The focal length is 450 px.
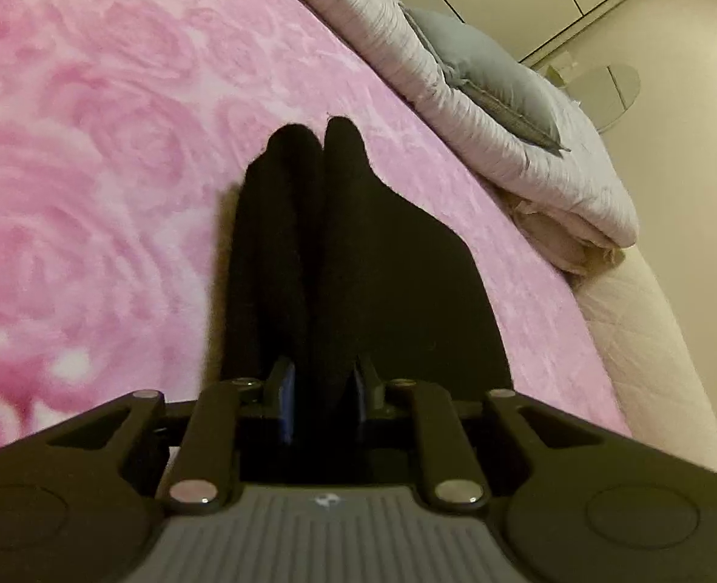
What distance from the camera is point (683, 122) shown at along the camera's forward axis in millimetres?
1437

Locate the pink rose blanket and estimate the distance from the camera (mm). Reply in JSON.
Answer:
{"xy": [63, 139], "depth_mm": 164}

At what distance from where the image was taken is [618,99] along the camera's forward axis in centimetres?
172.3

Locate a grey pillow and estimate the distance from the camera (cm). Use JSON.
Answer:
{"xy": [488, 73], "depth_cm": 87.9}

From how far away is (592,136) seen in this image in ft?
4.21

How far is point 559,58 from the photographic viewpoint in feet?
6.53

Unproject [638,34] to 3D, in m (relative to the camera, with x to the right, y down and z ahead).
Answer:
(1.478, -1.274, 1.734)

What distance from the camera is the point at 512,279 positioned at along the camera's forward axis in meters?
0.79

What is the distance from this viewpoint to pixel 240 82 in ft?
1.15

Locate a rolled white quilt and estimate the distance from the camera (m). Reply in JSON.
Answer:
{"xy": [366, 6], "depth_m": 0.674}

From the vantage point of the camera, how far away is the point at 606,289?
50.13 inches

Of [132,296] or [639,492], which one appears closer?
[639,492]

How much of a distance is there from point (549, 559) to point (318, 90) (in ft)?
1.74

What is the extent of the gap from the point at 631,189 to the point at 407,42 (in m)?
1.26

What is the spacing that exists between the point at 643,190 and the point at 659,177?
92 mm

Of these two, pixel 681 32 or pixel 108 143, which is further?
pixel 681 32

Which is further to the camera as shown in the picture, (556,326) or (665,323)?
(665,323)

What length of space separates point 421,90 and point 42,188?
779 mm

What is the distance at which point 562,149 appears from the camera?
40.52 inches

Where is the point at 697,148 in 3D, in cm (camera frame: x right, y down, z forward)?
(135.4, -52.8, 136.2)

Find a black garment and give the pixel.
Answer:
[384,279]
